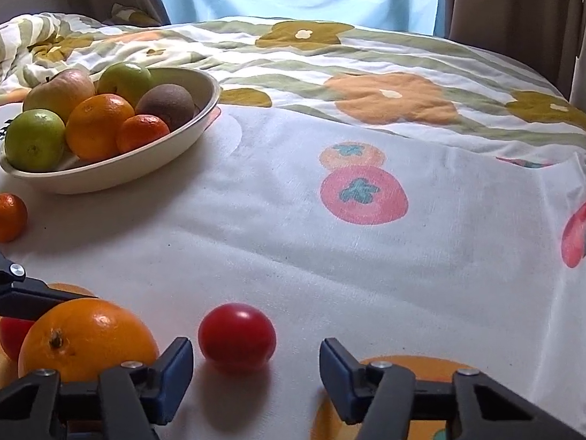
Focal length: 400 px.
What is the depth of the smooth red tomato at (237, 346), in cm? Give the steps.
Actual size ~ 2.9 cm
Edges: (233, 303), (240, 372)
Size in pixels = sqrt((240 - 233)**2 + (372 - 303)**2) = 69 px
Distance = focal length * actual size / size in pixels = 400 * 2.9 / 69 = 16.8 cm
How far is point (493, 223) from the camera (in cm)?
22.3
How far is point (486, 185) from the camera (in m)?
0.251
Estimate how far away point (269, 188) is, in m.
0.266
